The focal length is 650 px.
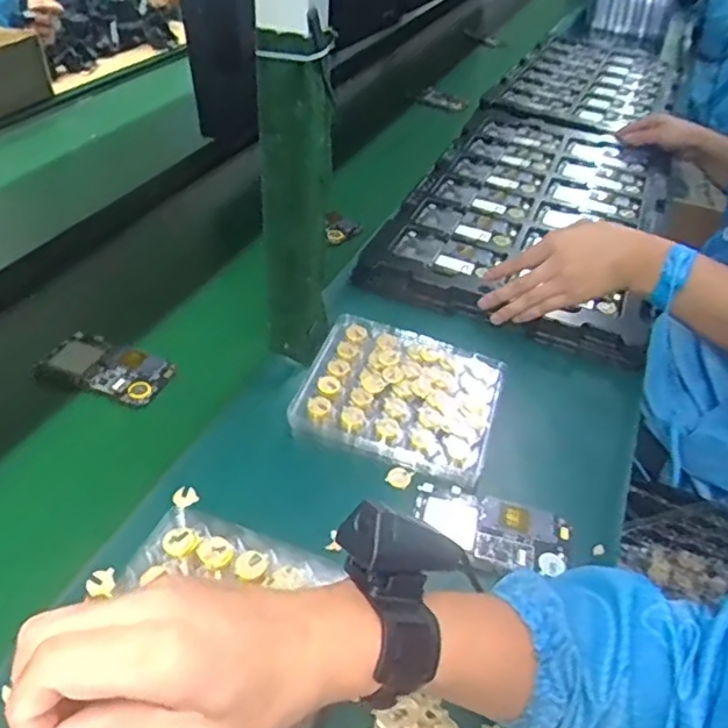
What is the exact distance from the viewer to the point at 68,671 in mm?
256

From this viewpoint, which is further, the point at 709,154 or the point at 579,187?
the point at 709,154

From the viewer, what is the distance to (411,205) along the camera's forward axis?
2.818 ft

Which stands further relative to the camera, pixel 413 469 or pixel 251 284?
pixel 251 284

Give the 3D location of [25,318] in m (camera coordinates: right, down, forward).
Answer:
(-0.444, -0.060, 0.856)

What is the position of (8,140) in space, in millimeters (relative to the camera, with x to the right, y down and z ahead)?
(-561, -354, 1032)

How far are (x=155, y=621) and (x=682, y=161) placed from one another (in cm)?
107.7

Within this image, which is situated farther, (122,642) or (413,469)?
(413,469)

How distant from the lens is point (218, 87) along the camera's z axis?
33.69 inches

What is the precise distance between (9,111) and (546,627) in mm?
1160

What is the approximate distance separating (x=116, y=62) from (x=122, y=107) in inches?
9.18

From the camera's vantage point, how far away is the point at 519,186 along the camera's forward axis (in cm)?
93.0

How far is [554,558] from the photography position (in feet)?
1.66

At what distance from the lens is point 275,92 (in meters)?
0.48

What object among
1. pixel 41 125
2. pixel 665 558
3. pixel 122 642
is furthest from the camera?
pixel 41 125

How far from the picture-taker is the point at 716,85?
5.562 feet

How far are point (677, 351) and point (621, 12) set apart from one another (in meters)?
1.18

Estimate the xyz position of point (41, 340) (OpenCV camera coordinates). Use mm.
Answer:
(-430, -32, 871)

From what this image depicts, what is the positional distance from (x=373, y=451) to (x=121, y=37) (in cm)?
111.5

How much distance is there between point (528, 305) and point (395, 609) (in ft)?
1.40

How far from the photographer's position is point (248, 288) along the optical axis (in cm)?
71.7

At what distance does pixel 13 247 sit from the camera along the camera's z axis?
3.360ft

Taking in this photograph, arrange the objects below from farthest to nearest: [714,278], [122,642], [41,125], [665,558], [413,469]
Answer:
[41,125] → [665,558] → [714,278] → [413,469] → [122,642]
